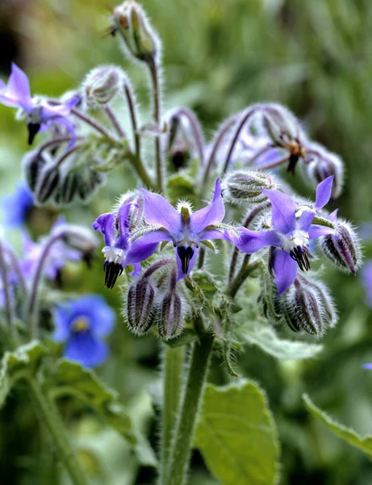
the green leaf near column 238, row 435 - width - 2.7 cm
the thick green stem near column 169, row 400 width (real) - 0.4 cm
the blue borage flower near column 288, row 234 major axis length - 2.6 cm
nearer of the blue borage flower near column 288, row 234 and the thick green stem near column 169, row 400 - the blue borage flower
